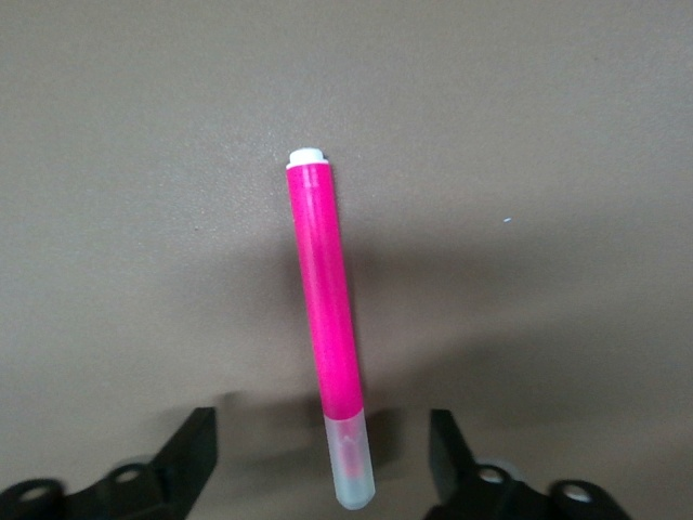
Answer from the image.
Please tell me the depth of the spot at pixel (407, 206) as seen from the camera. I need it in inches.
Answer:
The range from the camera to the spot at pixel (407, 206) is 5.9 in.
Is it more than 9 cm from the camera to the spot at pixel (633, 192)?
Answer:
yes
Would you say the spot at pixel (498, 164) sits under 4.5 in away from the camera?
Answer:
no
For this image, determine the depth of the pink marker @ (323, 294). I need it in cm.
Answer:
The pink marker @ (323, 294) sits 14.2 cm from the camera.
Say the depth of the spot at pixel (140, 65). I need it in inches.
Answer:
The spot at pixel (140, 65) sits 5.6 in from the camera.
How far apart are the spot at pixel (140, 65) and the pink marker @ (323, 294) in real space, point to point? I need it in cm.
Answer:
The real-world distance between the spot at pixel (140, 65) and the pink marker @ (323, 294) is approximately 10.0 cm.
